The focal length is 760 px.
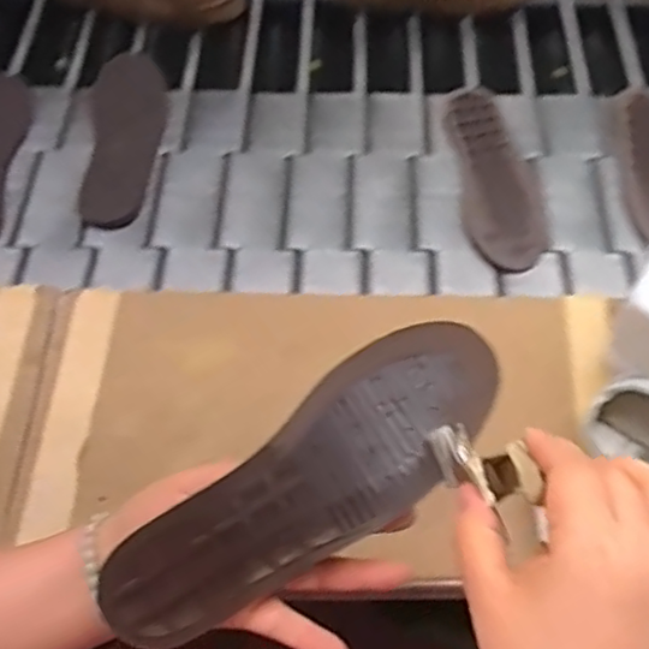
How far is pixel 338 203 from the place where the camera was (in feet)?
2.519

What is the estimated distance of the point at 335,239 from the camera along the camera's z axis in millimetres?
745

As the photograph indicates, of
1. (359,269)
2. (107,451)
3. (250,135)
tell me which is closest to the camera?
(107,451)

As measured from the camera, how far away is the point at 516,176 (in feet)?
2.547

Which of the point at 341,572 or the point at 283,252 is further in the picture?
the point at 283,252

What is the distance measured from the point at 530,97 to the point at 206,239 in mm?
392

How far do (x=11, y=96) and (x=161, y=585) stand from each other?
2.072 feet

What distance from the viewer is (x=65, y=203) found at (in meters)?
0.752

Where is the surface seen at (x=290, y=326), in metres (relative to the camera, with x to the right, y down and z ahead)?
(-0.028, 0.002, 0.645)

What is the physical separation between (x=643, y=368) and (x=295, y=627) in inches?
13.49

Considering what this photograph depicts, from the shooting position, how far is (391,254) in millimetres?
736

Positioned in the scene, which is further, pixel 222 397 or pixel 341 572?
pixel 222 397

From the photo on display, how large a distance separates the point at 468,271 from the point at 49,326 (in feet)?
1.224

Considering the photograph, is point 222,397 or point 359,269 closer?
point 222,397

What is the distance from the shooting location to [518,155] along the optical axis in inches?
31.37

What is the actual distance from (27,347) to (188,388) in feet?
0.441

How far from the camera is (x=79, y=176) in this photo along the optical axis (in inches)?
30.52

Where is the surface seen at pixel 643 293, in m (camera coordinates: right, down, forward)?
(0.218, -0.021, 0.508)

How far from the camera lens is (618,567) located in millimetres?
278

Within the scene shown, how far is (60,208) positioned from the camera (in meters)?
0.747

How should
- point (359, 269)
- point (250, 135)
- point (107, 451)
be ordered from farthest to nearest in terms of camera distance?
point (250, 135) → point (359, 269) → point (107, 451)

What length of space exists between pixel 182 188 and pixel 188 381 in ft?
0.823

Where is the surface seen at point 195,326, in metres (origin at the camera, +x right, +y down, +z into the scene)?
(-0.106, 0.002, 0.641)
